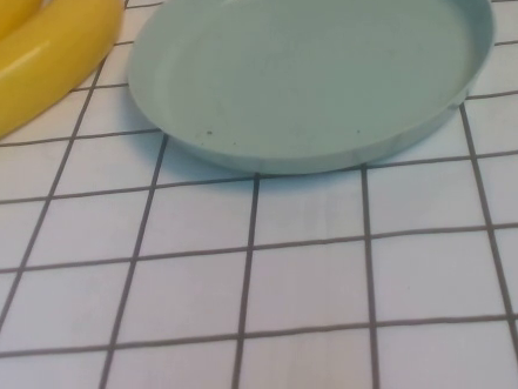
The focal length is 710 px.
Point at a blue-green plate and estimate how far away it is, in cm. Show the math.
Location: (313, 53)
Opposite edges: (128, 81), (493, 35)
Size in pixels = √((493 - 128)² + (81 - 35)²) = 368 px
Real size ≈ 19.1 cm
Depth = focal length · real size / size in pixels = 710 · 19.1 / 368 = 36.9 cm
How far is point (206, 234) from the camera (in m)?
0.32
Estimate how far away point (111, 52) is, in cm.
43.0
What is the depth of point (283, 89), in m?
0.38
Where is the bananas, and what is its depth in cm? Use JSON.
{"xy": [41, 60], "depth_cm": 37.6}
